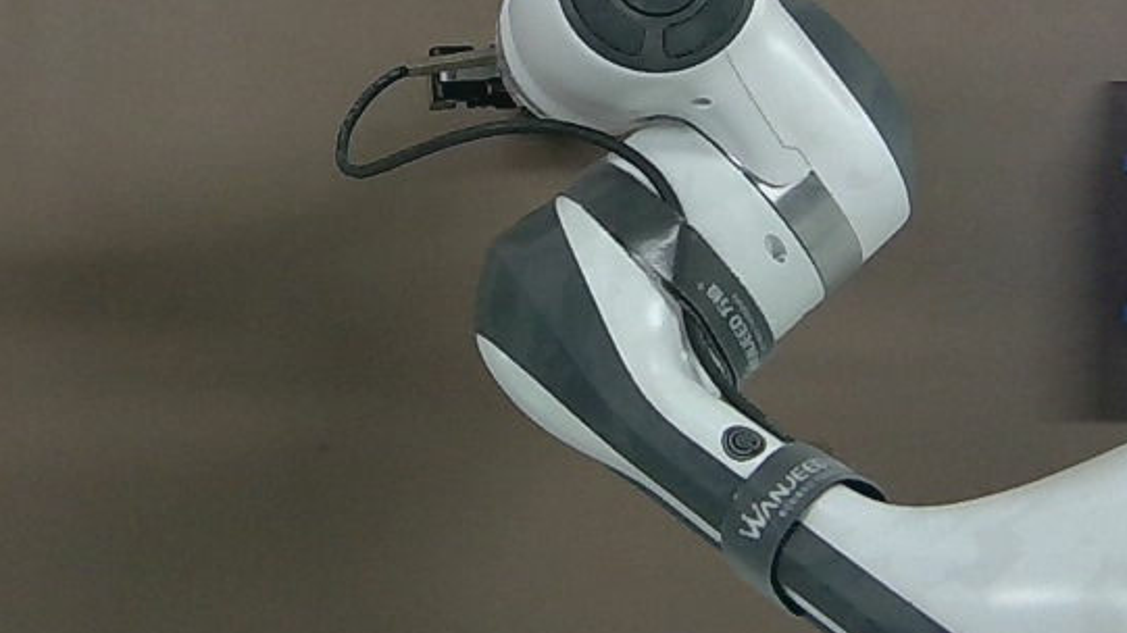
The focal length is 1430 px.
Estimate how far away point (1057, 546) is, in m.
0.40
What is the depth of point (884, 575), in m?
0.42
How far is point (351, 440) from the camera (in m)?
0.84
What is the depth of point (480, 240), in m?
0.85
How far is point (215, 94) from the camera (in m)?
0.85
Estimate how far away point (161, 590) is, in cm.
83.2
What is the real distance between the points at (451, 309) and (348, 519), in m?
0.14
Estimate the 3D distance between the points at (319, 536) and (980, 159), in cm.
44.8
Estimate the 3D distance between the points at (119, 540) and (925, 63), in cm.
55.2
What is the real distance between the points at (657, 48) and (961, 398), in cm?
45.6
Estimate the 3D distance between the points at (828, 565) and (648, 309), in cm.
10.8
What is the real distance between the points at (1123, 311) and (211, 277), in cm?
53.6
